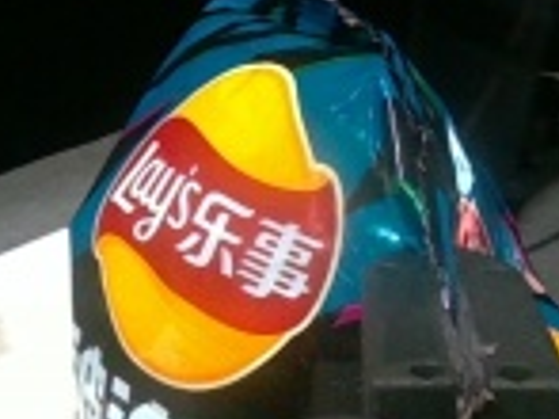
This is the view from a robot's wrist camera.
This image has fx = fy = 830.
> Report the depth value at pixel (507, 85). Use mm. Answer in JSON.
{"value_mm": 1519}
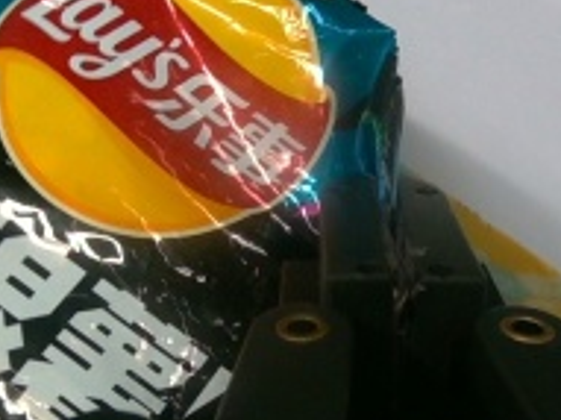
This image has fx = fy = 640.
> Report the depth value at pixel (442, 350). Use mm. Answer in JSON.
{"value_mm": 80}
